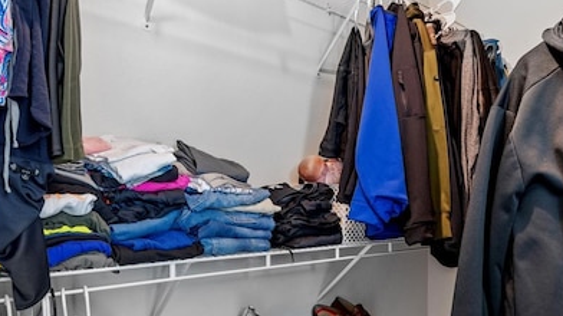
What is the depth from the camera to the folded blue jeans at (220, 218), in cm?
123.1
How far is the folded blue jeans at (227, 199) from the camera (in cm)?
121.3
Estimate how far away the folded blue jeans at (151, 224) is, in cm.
108.0
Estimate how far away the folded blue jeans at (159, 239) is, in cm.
112.4
